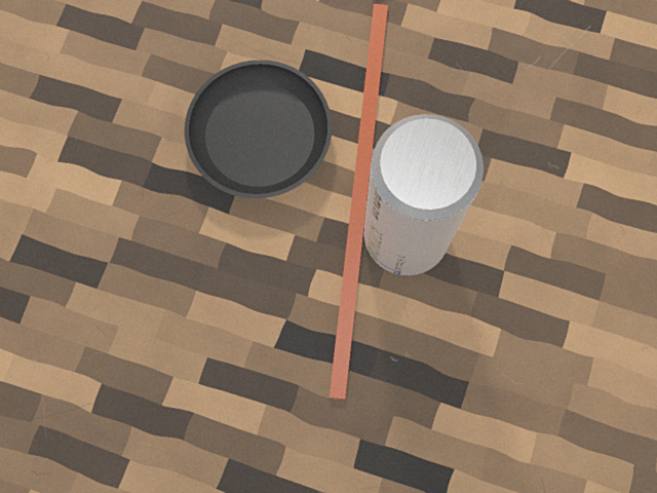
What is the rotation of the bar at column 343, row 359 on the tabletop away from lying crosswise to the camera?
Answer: 83 degrees
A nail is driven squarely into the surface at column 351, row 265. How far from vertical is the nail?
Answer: 0 degrees
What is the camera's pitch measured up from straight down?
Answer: 14 degrees
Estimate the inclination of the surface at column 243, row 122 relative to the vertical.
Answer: 90 degrees
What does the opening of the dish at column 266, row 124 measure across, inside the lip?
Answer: 8.8cm
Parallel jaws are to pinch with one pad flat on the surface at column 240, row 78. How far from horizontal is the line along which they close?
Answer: 41 degrees
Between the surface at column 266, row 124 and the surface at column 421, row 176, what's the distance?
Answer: 17.5cm
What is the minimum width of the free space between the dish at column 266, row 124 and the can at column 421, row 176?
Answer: 4.1cm
